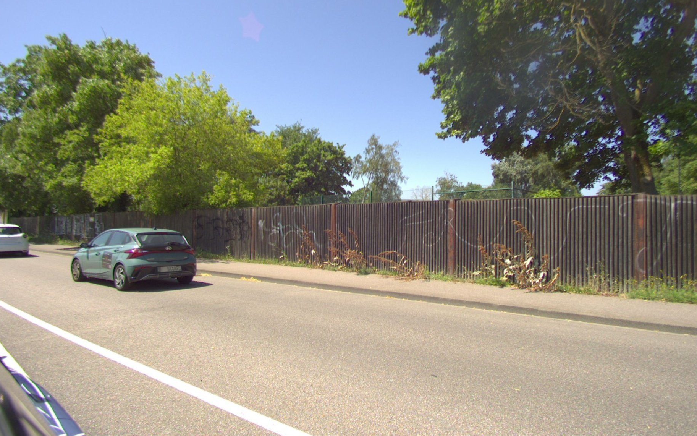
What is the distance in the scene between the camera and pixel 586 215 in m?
8.36

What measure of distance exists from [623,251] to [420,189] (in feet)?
27.8

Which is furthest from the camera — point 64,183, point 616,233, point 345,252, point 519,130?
point 64,183

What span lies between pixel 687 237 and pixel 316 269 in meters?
8.99

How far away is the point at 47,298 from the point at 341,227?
24.6ft

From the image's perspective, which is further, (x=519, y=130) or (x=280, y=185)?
(x=280, y=185)

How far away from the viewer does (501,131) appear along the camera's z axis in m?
17.4

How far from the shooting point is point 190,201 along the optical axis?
1770cm

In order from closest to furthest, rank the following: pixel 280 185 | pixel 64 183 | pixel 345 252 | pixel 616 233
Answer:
pixel 616 233 → pixel 345 252 → pixel 64 183 → pixel 280 185

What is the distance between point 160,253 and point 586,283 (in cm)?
918

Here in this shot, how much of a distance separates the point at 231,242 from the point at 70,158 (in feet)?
44.6

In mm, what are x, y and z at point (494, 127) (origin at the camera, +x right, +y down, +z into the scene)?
(7132, -4308, 18573)

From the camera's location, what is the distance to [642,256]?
306 inches

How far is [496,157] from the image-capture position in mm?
17670

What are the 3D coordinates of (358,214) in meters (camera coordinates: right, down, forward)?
(0.31, -0.10, 11.87)

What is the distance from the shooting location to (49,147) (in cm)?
2156

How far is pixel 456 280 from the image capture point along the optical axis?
9.63 meters

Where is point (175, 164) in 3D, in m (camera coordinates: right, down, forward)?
(-7.35, -2.22, 16.13)

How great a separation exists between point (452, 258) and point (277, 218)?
6698mm

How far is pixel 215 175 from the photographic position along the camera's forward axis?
17238 mm

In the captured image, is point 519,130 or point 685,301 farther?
point 519,130

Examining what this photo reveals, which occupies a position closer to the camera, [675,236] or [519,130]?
[675,236]

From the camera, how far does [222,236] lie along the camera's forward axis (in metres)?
15.9
